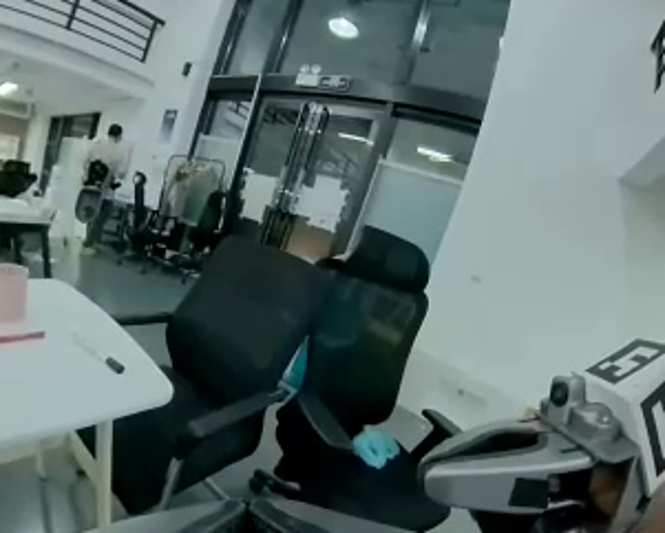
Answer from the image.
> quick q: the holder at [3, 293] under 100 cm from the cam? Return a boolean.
True
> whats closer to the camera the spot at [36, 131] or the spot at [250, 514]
The spot at [250, 514].
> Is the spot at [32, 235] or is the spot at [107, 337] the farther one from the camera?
The spot at [32, 235].
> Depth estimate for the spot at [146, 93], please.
About 441.9 cm.
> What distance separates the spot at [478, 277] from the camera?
About 276.7 cm.
